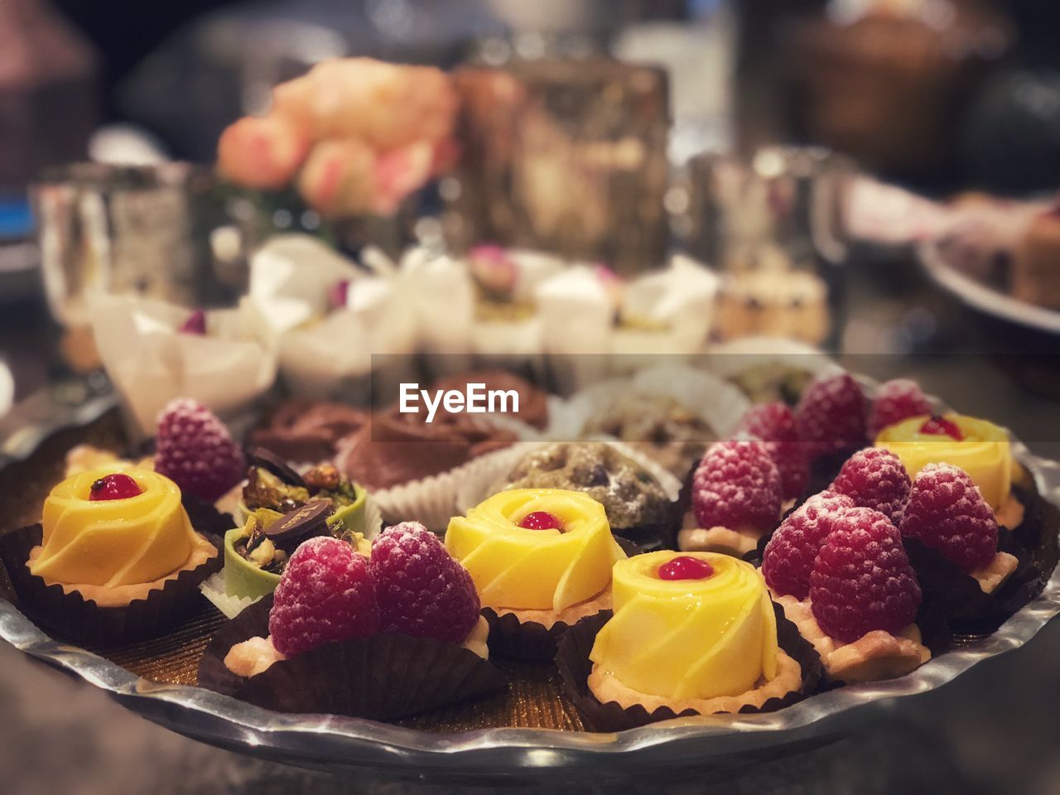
(1) Does the white cupcake liner at (498, 475) fall at a range of less than 700 mm from the camera? Return JSON.
Solution: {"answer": true}
(2) Could you tell me how far apart the white cupcake liner at (498, 475) and the yellow mango mousse cake at (690, 636) really are, in millimetres? Return JSON.
Solution: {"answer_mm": 87}
(3) distance from the small tart shell at (701, 706) to the brown paper cupcake liner at (351, 674), in millimetres? Return JSON.
Solution: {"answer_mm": 68}
(4) How far does the brown paper cupcake liner at (351, 674) lie from the point of view of this shot, in millimetres? Return JSON.
Solution: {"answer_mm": 340}
(5) For the yellow mango mousse cake at (690, 636) and the spot at pixel (362, 171), which is farther from the camera? Return JSON.
Solution: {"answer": "spot at pixel (362, 171)"}
